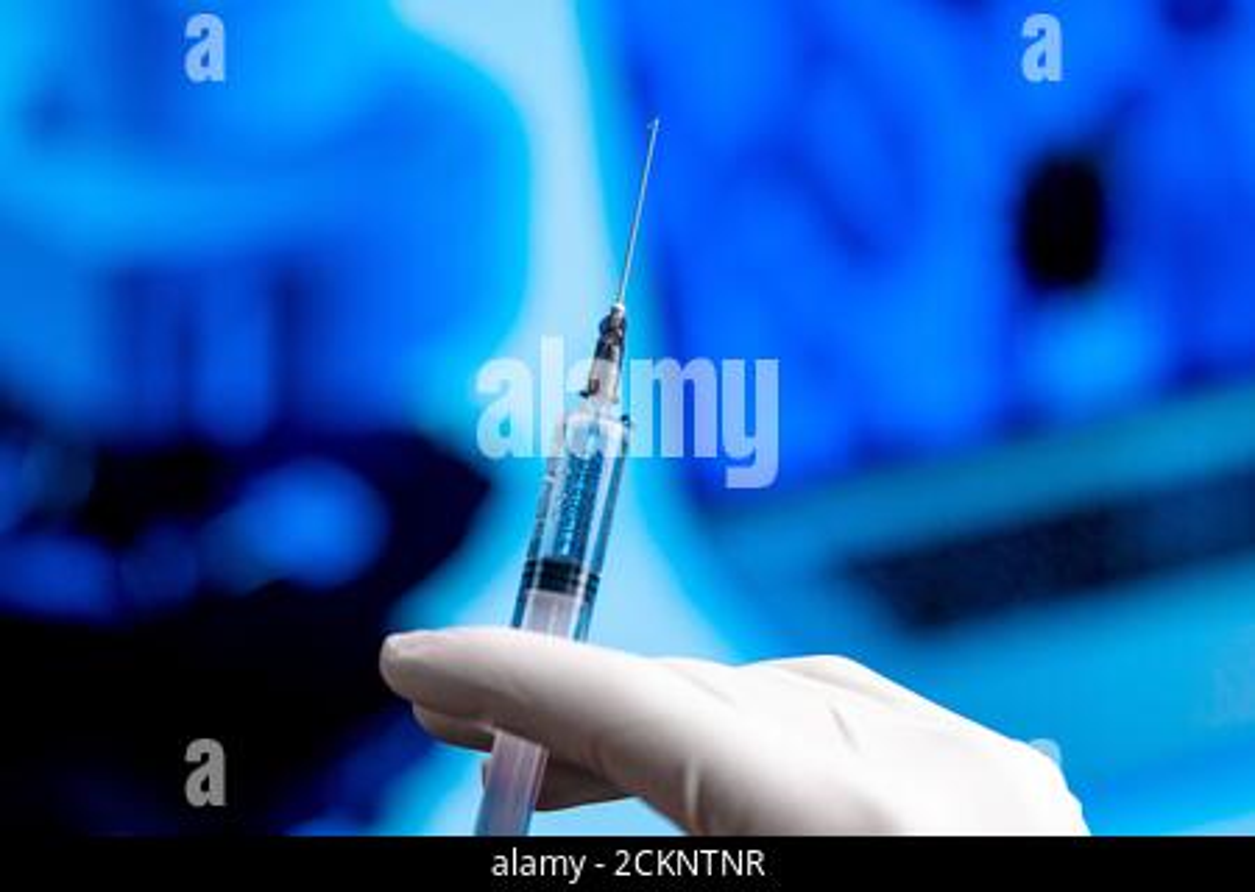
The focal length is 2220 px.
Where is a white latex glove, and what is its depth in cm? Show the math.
Pixel: (729, 740)
Opposite edges: (383, 673), (1075, 801)
Apparent size = sqrt((1075 - 383)^2 + (801 - 673)^2) = 704 px
Actual size: about 11.6 cm
Distance = focal length * actual size / apparent size = 2220 * 11.6 / 704 = 36.6 cm
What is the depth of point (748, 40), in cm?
54.9
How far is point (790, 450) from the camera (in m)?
0.534
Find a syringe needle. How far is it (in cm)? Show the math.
Pixel: (637, 218)
Opposite edges: (620, 310), (656, 118)
Apparent size = sqrt((656 - 620)^2 + (310 - 118)^2) = 195 px
Actual size: about 3.4 cm
Distance = focal length * actual size / apparent size = 2220 * 3.4 / 195 = 38.7 cm
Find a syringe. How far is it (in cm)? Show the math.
Pixel: (570, 539)
Opposite edges: (503, 834), (653, 121)
Apparent size = sqrt((653 - 503)^2 + (834 - 121)^2) = 729 px
Actual size: about 12.5 cm
Distance = focal length * actual size / apparent size = 2220 * 12.5 / 729 = 38.1 cm
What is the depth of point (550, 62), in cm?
55.0
